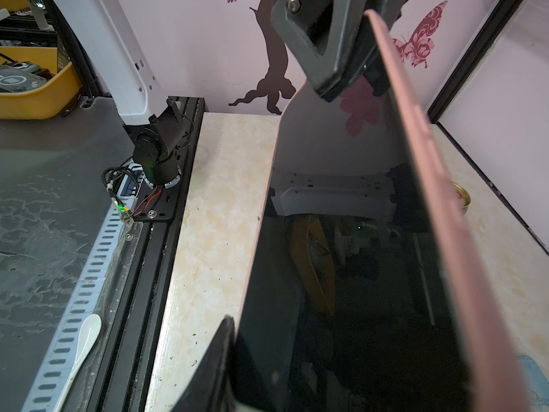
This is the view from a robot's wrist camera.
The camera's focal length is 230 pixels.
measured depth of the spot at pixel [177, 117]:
0.399 m.
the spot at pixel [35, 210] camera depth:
0.390 m.
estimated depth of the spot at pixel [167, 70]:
0.610 m.
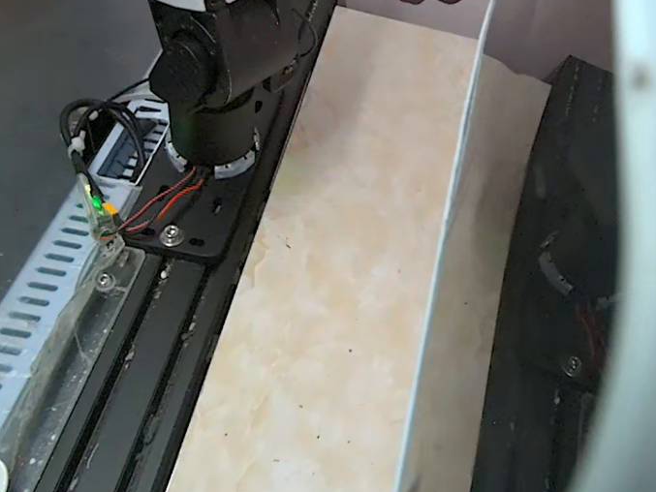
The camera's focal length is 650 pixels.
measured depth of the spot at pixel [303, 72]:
0.623 m.
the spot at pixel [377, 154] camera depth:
0.563 m.
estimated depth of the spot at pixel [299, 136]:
0.570 m.
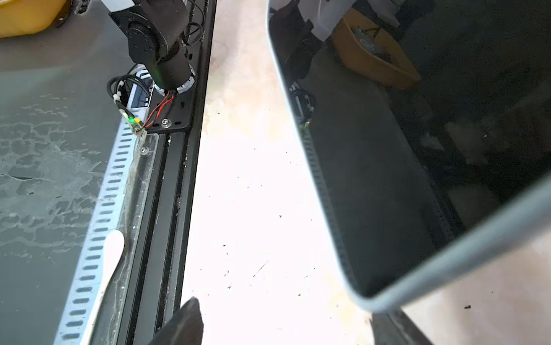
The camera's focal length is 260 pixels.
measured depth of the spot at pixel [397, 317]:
0.078 m.
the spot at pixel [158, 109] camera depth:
0.424 m.
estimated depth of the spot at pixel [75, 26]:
0.573 m.
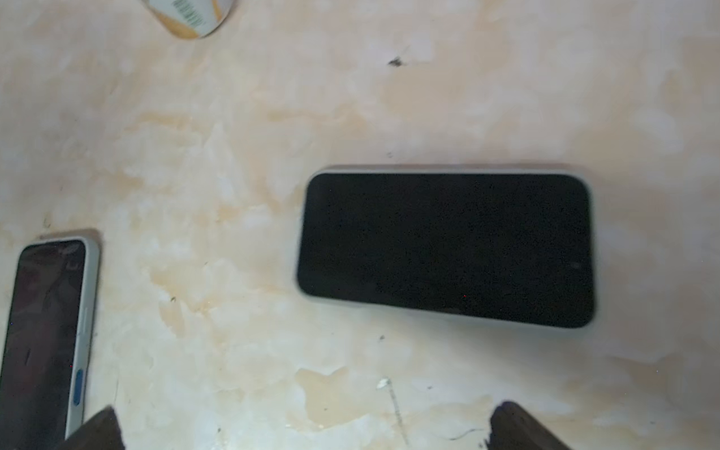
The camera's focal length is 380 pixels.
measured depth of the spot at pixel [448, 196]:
0.216 m.
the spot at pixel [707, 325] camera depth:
0.191 m.
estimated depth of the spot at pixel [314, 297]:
0.218 m.
